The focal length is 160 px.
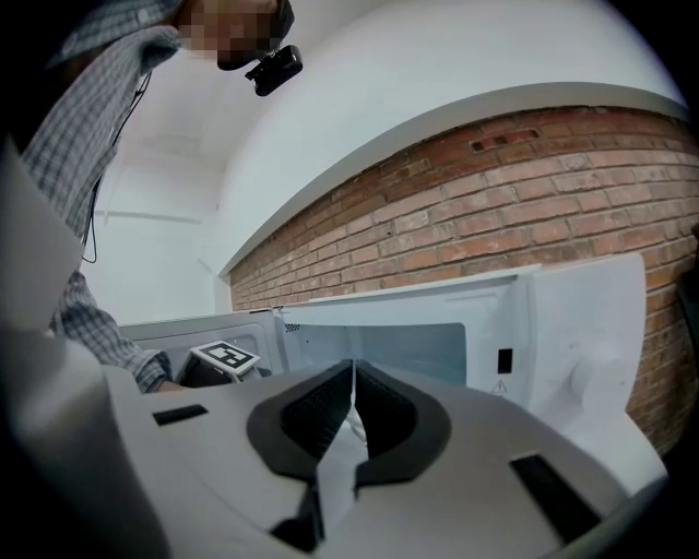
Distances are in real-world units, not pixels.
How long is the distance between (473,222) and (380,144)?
34.3cm

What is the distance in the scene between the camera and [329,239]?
2.244 ft

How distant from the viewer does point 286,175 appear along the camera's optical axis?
65.7 cm

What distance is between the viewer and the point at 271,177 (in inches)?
29.97

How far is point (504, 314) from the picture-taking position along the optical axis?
94mm

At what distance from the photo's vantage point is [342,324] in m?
0.191

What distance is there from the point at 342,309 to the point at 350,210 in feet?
1.710

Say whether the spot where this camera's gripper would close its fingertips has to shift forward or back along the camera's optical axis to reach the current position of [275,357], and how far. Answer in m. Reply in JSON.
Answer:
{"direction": "forward", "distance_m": 0.164}

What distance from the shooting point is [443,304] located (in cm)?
12.4

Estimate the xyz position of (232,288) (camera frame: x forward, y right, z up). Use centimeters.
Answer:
(172.6, -142.0, -10.8)

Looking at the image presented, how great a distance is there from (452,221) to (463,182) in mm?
117

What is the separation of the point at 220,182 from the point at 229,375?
2868 mm

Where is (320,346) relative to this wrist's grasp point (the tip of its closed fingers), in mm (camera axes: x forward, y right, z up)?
(254, -64, -100)

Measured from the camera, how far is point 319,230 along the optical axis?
722 mm

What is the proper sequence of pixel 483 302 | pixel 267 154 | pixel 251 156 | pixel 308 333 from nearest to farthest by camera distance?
pixel 483 302 < pixel 308 333 < pixel 267 154 < pixel 251 156

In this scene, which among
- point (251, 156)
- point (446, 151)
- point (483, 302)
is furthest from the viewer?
point (251, 156)

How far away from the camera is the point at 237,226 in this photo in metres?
1.107

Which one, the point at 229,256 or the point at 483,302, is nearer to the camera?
the point at 483,302

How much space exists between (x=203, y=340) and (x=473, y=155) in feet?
2.414

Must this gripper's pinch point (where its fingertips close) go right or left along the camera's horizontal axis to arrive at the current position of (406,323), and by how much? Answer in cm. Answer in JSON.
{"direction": "right", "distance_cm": 5.7}

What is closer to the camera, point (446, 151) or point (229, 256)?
point (446, 151)

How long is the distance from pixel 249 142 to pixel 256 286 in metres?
1.393

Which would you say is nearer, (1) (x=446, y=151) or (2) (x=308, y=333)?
(2) (x=308, y=333)

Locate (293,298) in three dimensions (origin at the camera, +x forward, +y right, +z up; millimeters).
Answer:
(858, -312, -101)

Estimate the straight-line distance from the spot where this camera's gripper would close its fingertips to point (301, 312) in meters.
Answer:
0.150

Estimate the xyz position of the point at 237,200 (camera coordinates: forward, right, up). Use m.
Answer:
(1.164, -0.964, 0.673)

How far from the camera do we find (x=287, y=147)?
0.675 m
